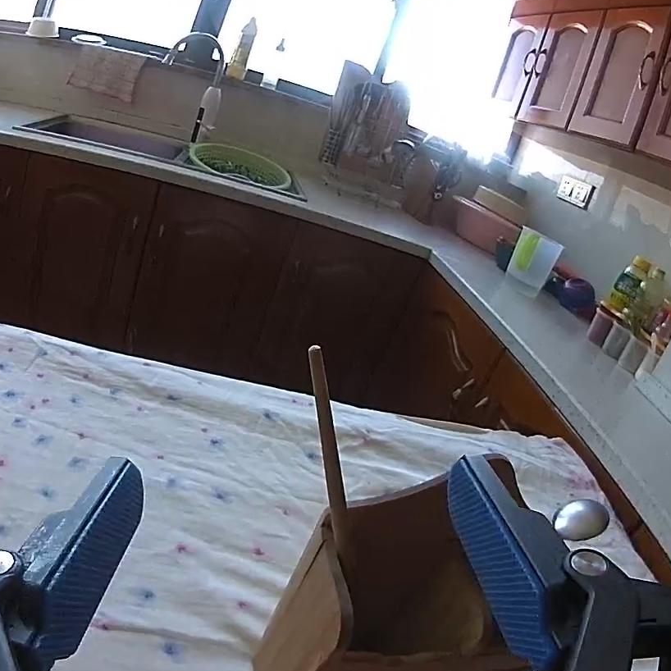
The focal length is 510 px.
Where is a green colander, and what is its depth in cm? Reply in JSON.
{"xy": [221, 159], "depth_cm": 138.5}
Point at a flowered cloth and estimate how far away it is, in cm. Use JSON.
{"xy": [16, 418], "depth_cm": 38.4}
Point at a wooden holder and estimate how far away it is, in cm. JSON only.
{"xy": [399, 644], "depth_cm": 23.2}
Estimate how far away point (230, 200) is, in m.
1.203
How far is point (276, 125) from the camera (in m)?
1.619
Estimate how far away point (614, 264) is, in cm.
126.7
